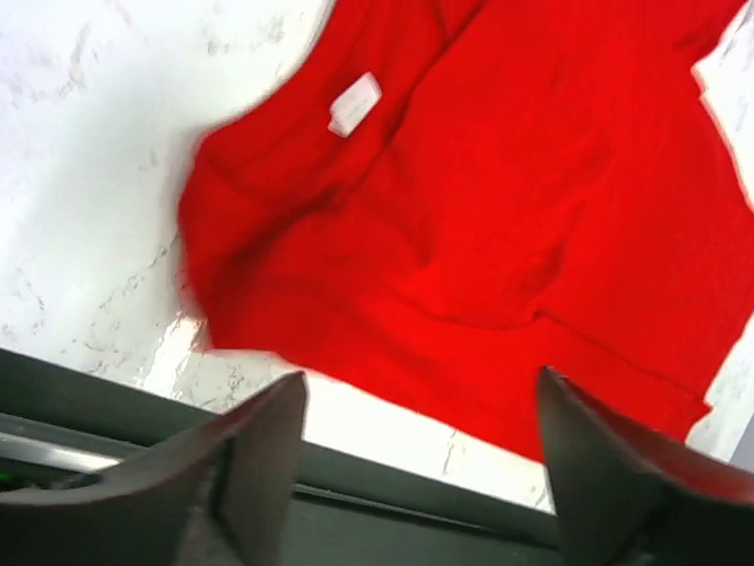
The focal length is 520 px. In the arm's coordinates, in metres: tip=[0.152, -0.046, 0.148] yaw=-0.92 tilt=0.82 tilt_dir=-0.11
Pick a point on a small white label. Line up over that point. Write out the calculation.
Small white label: pixel (348, 111)
Spot straight below the gripper: (254, 286)
Error right in the image ≈ 0.055 m
Error up in the image ≈ 0.082 m
Image right, in the arm's axes = (cos(yaw), sin(yaw)) = (cos(-0.92), sin(-0.92)) = (0.606, -0.796)
Image up, in the arm's axes = (-sin(yaw), cos(yaw)) = (0.796, 0.606)
Move = error right × image right + error up × image up = 0.055 × (0.606, -0.796) + 0.082 × (0.796, 0.606) = (0.099, 0.006) m
Target = tip + move = (0.152, -0.046) + (0.099, 0.006) = (0.251, -0.040) m
Distance to move = √(0.099² + 0.006²) = 0.099 m
Lined up to begin with (within 0.02 m)? 0.099 ≥ 0.02, so no
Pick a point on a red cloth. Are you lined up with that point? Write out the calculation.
Red cloth: pixel (536, 207)
Spot straight below the gripper: (254, 286)
Error right in the image ≈ 0.199 m
Error up in the image ≈ 0.024 m
Image right, in the arm's axes = (cos(yaw), sin(yaw)) = (cos(-0.92), sin(-0.92)) = (0.606, -0.796)
Image up, in the arm's axes = (-sin(yaw), cos(yaw)) = (0.796, 0.606)
Move = error right × image right + error up × image up = 0.199 × (0.606, -0.796) + 0.024 × (0.796, 0.606) = (0.140, -0.144) m
Target = tip + move = (0.152, -0.046) + (0.140, -0.144) = (0.292, -0.190) m
Distance to move = √(0.140² + (-0.144)²) = 0.201 m
Lined up (within 0.02 m)? 0.201 ≥ 0.02, so no
